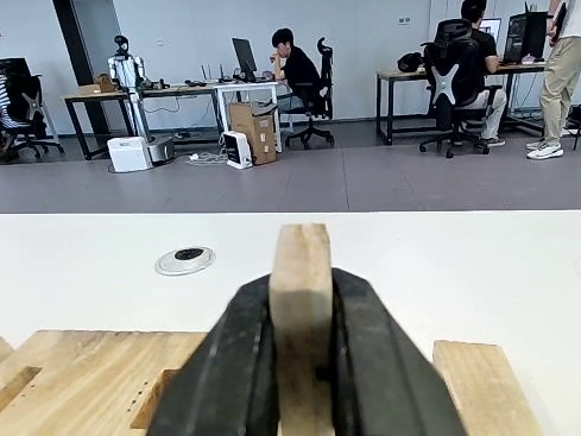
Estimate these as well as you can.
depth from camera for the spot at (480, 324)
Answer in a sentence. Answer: The spot at (480, 324) appears at a camera distance of 26.2 centimetres.
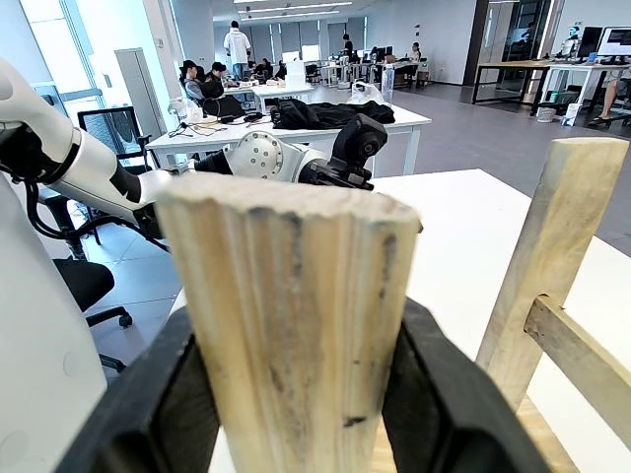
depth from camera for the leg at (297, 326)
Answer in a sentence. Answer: The leg at (297, 326) appears at a camera distance of 6.3 centimetres.
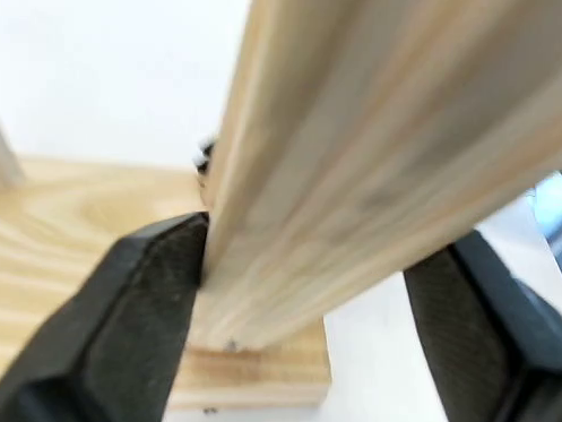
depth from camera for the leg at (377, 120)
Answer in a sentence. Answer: The leg at (377, 120) appears at a camera distance of 4.8 centimetres.
